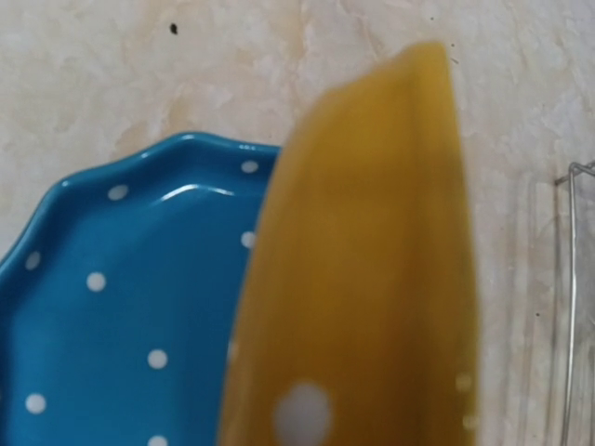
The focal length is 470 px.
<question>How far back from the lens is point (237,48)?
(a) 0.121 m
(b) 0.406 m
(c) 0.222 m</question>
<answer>(c)</answer>
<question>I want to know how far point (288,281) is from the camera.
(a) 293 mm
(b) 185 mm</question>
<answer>(b)</answer>
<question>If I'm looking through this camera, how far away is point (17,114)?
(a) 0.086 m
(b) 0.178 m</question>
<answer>(b)</answer>
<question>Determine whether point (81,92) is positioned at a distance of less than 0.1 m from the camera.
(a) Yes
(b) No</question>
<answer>(b)</answer>
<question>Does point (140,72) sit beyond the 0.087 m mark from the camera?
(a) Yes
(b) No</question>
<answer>(a)</answer>
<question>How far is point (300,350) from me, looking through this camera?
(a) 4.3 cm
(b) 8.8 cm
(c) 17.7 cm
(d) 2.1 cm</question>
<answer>(c)</answer>
